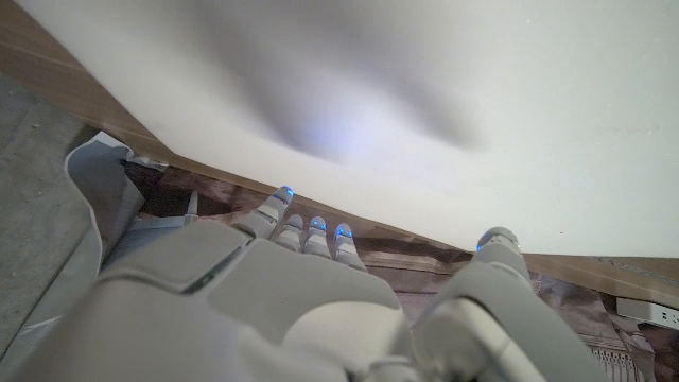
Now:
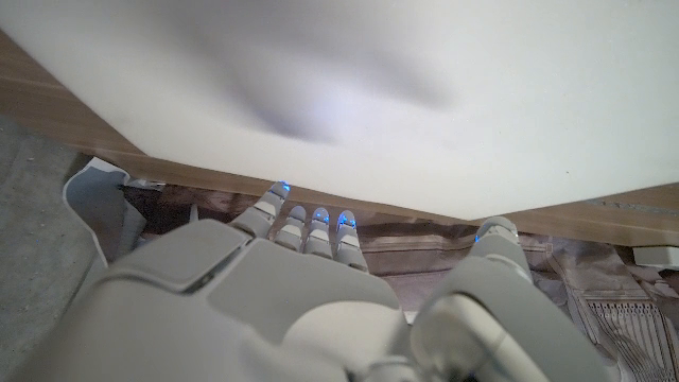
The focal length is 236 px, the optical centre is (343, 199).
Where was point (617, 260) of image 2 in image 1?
[601, 307]
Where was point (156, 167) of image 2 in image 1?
[162, 150]
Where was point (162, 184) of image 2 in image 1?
[165, 164]
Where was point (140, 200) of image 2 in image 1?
[140, 177]
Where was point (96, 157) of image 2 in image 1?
[102, 131]
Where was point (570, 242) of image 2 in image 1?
[558, 282]
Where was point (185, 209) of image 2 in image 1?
[185, 194]
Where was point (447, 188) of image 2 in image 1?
[450, 222]
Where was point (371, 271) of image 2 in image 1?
hidden
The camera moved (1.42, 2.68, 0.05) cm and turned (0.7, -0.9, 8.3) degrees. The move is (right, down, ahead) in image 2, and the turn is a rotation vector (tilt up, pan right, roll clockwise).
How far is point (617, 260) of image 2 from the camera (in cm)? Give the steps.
In image 1: (601, 307)
Lens distortion: small, but non-square pixels can throw off triangulation
Depth by eye: about 64.9 cm
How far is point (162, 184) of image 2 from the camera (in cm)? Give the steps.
In image 1: (165, 164)
Lens distortion: small
Corrected for the turn = (165, 164) rotated by (-0.7, 0.9, -8.3) degrees = (168, 193)
Parallax in y = 193 - 184 = 9 px, too small to triangulate
Depth by eye: about 56.4 cm
